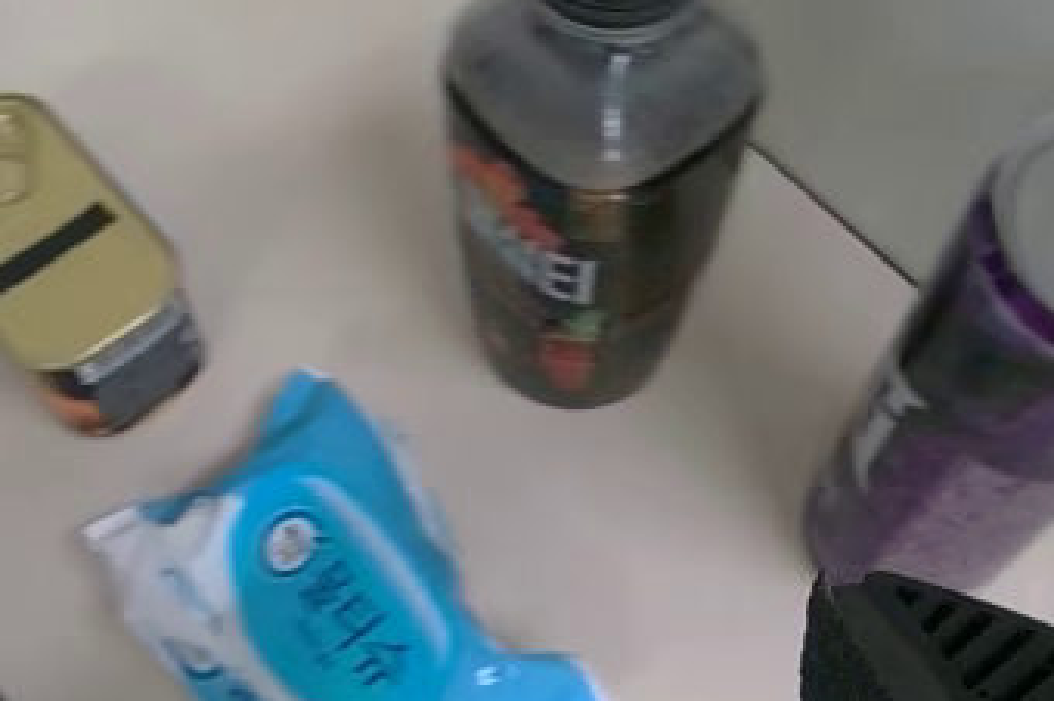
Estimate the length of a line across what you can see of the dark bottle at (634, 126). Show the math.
Real size ~ 6.9 cm
Edges: (448, 67), (735, 158)
Size in pixels = sqrt((735 - 448)**2 + (158 - 67)**2) = 301 px
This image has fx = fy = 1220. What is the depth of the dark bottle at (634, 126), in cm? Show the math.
Distance from the camera = focal length * real size / size in pixels = 1220 * 6.9 / 301 = 28.0 cm
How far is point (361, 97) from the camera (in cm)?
42.5
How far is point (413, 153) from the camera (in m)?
0.416
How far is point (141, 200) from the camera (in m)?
0.411
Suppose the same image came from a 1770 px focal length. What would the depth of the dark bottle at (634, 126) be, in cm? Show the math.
Distance from the camera = focal length * real size / size in pixels = 1770 * 6.9 / 301 = 40.6 cm
